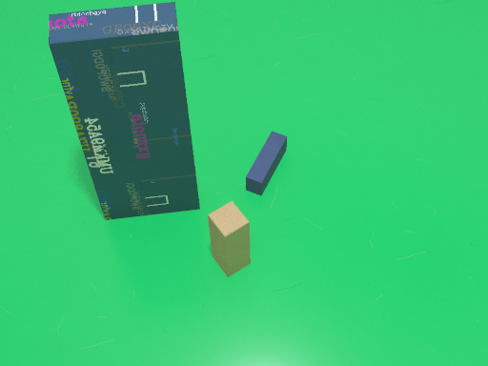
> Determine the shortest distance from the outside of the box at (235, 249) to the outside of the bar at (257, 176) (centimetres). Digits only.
6.4
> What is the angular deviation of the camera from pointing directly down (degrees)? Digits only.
34
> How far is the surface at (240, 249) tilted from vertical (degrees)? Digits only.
0
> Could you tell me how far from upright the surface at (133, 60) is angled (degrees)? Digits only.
0
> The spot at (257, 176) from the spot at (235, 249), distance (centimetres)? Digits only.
10.2
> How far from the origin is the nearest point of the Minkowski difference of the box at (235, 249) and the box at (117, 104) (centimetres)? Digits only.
5.4
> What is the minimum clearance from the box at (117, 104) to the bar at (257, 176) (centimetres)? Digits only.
5.1
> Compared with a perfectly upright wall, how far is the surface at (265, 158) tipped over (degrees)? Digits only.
90
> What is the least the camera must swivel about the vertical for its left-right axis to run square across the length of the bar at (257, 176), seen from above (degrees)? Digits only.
27
